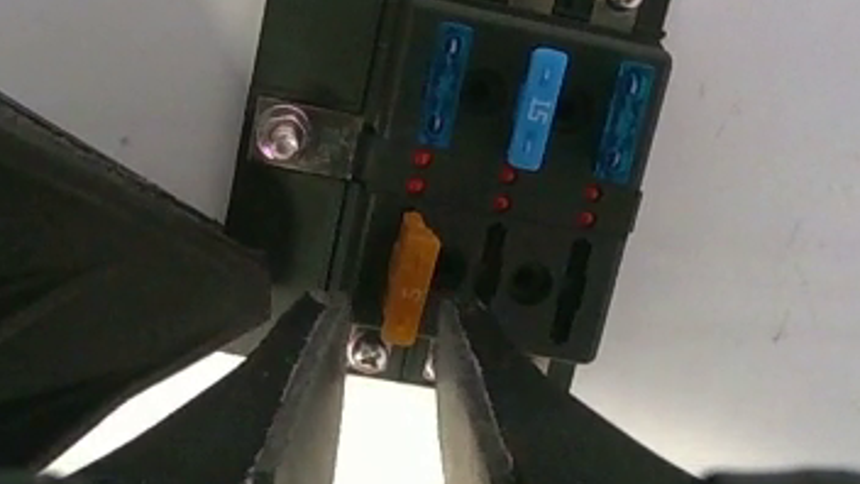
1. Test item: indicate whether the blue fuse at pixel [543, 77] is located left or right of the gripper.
right
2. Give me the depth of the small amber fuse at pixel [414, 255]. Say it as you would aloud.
sixteen centimetres
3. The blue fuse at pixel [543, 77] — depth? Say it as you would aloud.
sixteen centimetres
